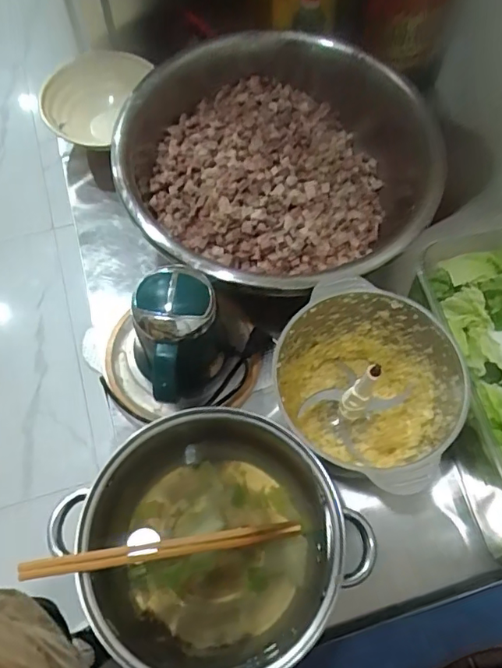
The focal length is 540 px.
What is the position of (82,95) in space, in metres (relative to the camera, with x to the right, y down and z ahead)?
(-0.233, -0.330, 0.740)

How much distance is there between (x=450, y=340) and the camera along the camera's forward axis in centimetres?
53.6

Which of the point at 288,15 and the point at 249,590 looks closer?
the point at 249,590

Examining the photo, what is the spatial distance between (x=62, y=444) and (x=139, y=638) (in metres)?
1.174

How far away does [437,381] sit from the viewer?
1.875 feet

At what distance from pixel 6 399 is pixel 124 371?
111.3cm

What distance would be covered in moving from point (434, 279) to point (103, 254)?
0.425 m

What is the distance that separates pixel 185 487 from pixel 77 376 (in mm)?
974

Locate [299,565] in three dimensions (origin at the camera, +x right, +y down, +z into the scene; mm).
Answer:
(50, 238, 549)

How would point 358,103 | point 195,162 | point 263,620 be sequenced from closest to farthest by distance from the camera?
point 263,620, point 195,162, point 358,103

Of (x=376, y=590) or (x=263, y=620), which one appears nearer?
(x=263, y=620)

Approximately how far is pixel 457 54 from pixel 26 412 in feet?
4.551

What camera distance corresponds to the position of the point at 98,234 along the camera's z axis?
2.369ft

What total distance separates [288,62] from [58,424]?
3.967ft

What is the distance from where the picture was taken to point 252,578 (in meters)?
0.548

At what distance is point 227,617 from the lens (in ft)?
1.743

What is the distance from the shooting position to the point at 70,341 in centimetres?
146.8

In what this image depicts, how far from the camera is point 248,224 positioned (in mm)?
654

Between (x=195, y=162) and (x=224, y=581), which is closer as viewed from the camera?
(x=224, y=581)

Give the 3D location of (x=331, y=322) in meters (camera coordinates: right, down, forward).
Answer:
(0.091, -0.013, 0.601)

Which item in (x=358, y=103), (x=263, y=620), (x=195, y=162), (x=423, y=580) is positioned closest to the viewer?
(x=263, y=620)

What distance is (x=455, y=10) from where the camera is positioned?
29.95 inches

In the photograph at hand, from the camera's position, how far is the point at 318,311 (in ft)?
1.839
